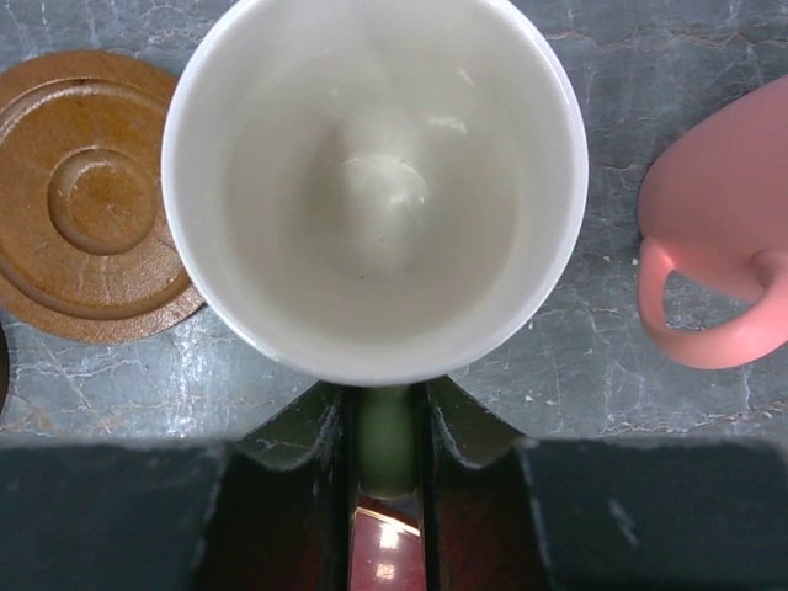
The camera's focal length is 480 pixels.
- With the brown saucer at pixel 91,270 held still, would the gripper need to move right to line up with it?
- No
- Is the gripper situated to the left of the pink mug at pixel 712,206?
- Yes
